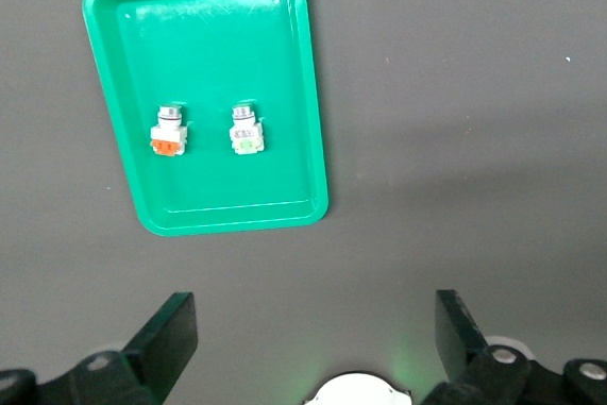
### Exercise: find the lateral displacement from the fingertips to the green tray near column 202, row 31. I need it in centimeters.
Left: 16.7 cm.

### vertical offset of the green tray near column 202, row 31 from the tool axis in the gripper's frame (centimeters)?
Up: 19.6 cm.

### Still short of the green tray near column 202, row 31 after the jaws advance 70 cm straight ahead?
No.

